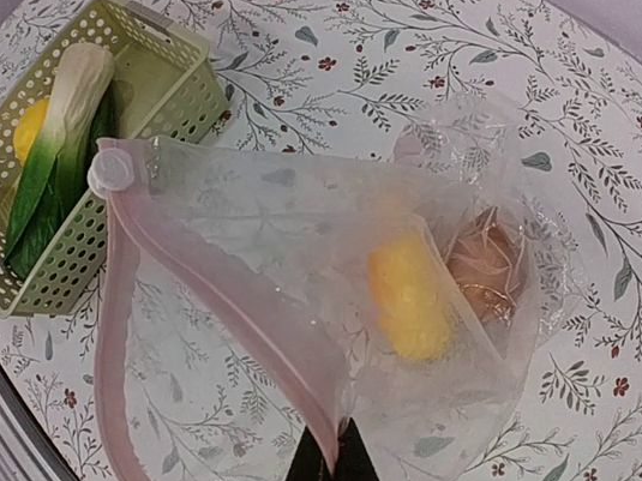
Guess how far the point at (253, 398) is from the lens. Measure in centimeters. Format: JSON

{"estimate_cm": 30.8}

